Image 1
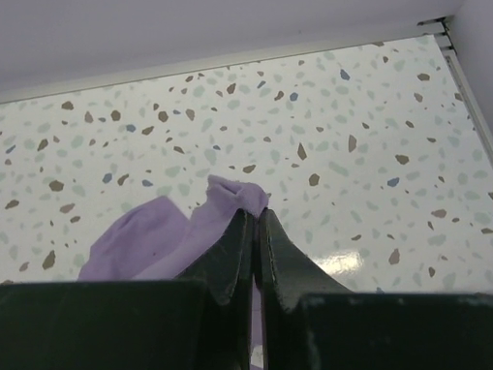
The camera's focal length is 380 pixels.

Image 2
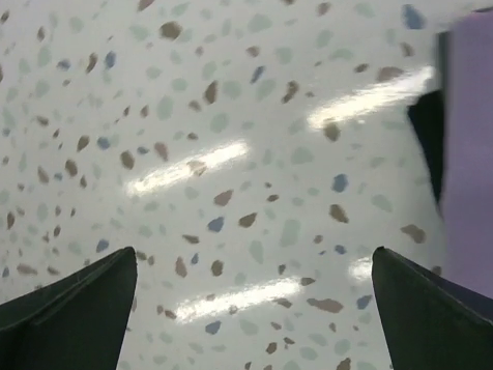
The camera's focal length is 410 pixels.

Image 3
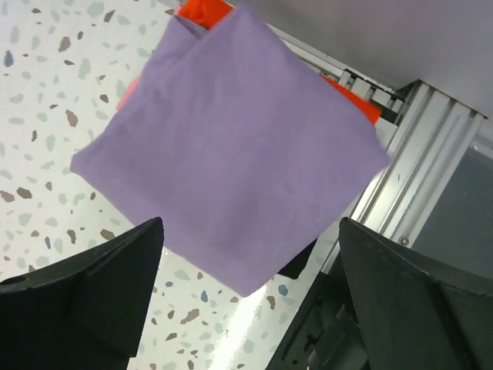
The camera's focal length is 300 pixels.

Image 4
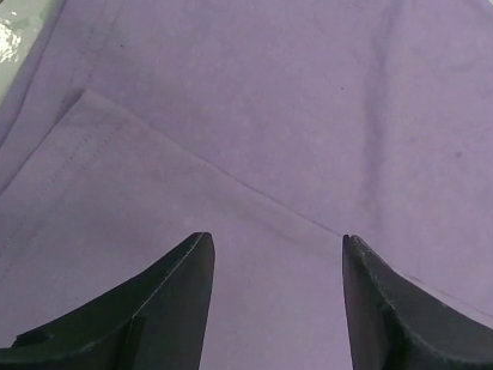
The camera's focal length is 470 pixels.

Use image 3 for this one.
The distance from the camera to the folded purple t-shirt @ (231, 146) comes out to 29 centimeters.
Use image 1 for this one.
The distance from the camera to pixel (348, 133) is 55 centimeters.
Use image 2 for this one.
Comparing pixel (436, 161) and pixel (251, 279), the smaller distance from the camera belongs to pixel (436, 161).
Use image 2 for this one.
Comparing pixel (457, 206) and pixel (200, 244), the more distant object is pixel (200, 244).
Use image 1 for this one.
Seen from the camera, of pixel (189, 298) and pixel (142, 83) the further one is pixel (142, 83).
